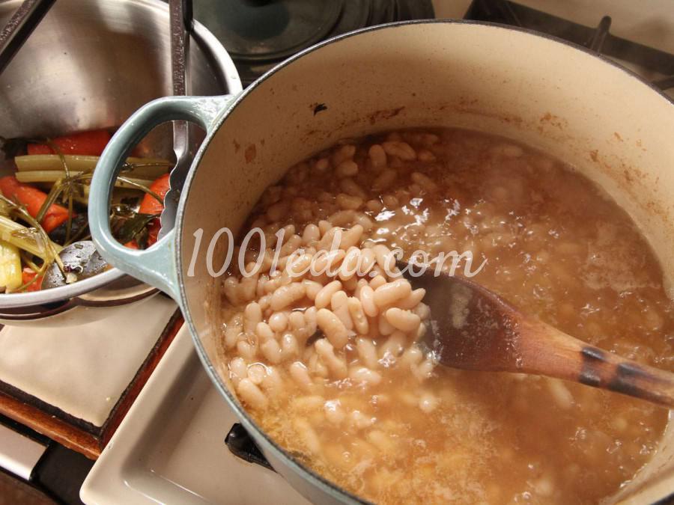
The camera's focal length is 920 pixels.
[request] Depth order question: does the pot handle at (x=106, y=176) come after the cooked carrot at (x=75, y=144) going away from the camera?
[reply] Nope.
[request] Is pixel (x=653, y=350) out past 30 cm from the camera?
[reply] Yep.
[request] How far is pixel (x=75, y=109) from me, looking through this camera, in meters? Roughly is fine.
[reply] Roughly 0.75 m.
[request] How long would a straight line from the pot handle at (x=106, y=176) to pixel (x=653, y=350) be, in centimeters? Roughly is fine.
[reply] Roughly 36 cm.
